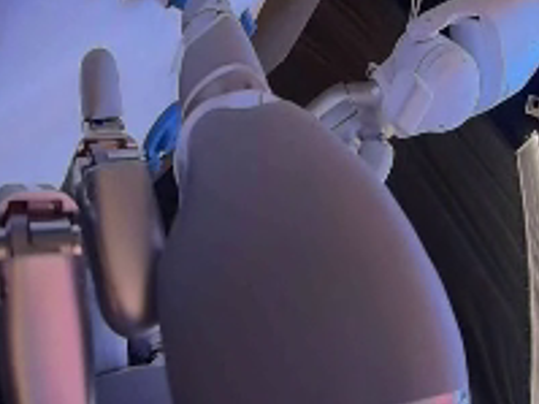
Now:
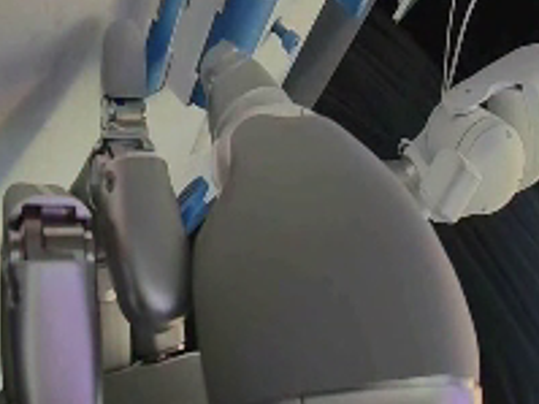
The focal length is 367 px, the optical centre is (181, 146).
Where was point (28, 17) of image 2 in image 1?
out of view
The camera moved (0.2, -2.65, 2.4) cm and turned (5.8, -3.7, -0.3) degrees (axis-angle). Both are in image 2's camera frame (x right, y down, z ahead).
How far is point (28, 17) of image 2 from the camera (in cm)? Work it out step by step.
In image 1: out of view, so can't triangulate
Depth by eye ≈ 10.2 cm
